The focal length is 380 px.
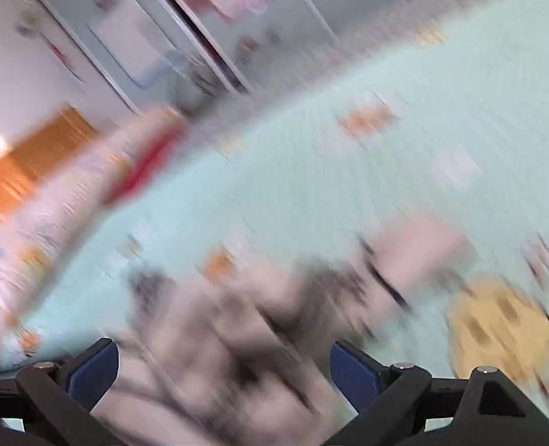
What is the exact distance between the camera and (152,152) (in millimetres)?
1536

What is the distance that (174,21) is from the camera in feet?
7.41

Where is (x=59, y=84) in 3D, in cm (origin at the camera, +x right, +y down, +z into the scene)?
(-133.6, -92.4, 204.2)

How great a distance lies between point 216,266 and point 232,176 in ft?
1.02

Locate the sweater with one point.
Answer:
(240,330)

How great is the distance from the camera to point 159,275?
1.971ft

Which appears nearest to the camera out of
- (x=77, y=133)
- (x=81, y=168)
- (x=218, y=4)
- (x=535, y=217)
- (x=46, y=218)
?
(x=535, y=217)

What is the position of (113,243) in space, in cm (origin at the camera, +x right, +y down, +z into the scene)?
(-41.0, 4.7, 90.9)

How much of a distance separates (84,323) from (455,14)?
1155mm

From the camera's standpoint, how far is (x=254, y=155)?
802mm

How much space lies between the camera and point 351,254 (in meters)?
0.37

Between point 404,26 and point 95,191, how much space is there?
1115 mm

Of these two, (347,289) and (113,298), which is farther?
(113,298)

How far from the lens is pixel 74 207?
104.5 centimetres

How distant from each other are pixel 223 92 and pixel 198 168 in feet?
5.64

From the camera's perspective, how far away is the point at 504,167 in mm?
325

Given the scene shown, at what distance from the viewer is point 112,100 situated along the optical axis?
2.49 metres

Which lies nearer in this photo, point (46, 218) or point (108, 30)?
point (46, 218)
